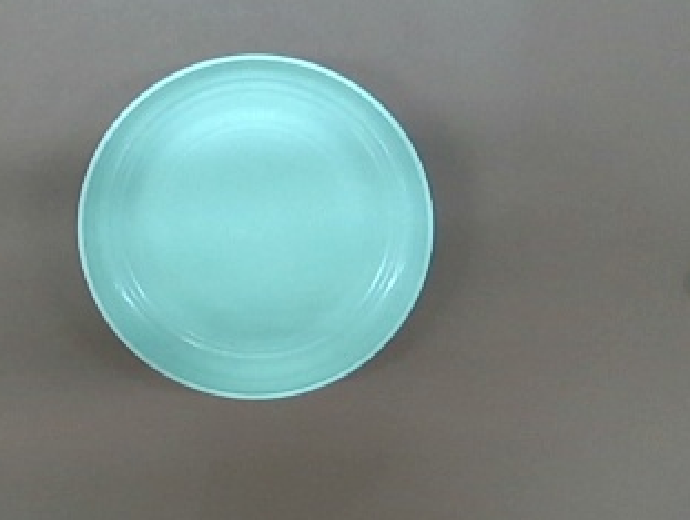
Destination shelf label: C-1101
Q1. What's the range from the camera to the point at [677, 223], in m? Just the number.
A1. 0.53

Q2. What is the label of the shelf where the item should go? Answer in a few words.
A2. Shelf C-1101

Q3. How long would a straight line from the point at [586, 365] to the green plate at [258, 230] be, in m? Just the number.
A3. 0.22

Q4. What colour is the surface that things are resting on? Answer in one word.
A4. Grey

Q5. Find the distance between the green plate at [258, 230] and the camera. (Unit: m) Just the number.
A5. 0.50

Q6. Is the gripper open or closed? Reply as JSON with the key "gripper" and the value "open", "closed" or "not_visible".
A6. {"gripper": "not_visible"}

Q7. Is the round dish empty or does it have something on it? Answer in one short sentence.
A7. The dish is empty.

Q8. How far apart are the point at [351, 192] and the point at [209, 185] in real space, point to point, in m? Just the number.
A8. 0.08

